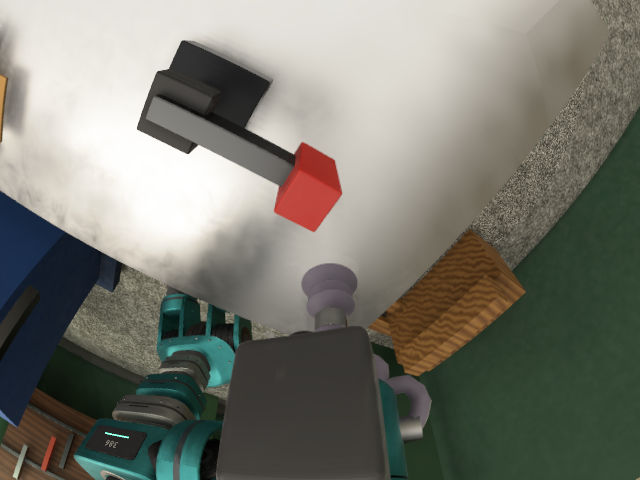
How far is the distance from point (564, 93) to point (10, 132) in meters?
1.005

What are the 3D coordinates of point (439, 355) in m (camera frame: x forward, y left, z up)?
(1.305, -0.569, -0.550)

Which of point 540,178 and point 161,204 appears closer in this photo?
point 161,204

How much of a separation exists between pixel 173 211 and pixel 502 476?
1892 millimetres

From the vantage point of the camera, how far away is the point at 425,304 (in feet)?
5.214

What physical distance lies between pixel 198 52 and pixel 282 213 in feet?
0.727

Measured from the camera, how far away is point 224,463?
44 mm

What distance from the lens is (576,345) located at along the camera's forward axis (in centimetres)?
110.9

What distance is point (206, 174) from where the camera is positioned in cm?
43.1

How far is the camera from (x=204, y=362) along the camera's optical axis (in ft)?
2.266

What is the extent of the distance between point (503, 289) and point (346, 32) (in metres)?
1.369

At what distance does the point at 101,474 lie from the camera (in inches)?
13.01

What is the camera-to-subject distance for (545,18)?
0.286 meters

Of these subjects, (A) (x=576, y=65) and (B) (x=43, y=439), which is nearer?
(A) (x=576, y=65)

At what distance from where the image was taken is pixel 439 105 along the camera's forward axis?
0.381 metres

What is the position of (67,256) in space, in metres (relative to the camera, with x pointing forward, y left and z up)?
(0.913, 0.997, -0.065)

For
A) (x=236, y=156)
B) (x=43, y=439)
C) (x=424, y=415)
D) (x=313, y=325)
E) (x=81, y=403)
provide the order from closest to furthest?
(x=424, y=415) < (x=236, y=156) < (x=313, y=325) < (x=43, y=439) < (x=81, y=403)

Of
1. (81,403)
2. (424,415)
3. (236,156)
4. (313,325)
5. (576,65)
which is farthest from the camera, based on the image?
(81,403)

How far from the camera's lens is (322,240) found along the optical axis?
1.659 feet

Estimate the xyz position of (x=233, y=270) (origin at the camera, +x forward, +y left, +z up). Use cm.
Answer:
(53.7, 15.7, -5.5)

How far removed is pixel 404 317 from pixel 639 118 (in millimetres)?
2043

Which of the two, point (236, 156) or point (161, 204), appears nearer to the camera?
point (236, 156)

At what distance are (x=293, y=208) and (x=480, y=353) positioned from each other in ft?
6.276
